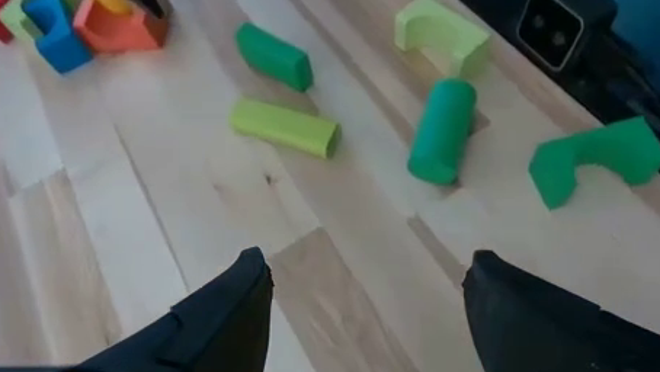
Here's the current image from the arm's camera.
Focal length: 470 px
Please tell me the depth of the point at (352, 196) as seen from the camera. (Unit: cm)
It's roughly 29.7 cm from the lens.
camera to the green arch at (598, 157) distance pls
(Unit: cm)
Estimated at 27.5 cm.
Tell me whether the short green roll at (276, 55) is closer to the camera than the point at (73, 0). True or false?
True.
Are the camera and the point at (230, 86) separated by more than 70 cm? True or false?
False.
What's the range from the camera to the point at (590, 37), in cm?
It's about 28.0 cm away.
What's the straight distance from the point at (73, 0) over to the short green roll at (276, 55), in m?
Roughly 0.205 m.
